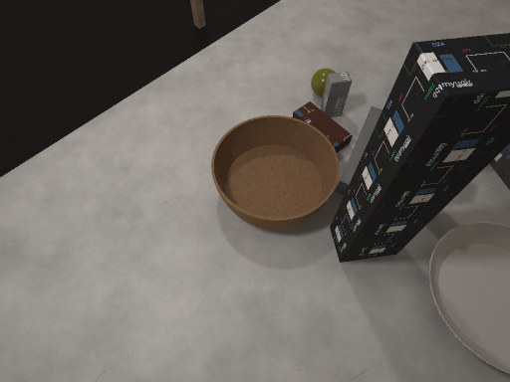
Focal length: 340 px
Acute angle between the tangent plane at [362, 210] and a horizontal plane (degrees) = 90
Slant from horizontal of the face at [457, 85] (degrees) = 0
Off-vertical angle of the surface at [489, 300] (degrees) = 90
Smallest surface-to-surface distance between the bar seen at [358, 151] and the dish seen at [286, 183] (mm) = 7
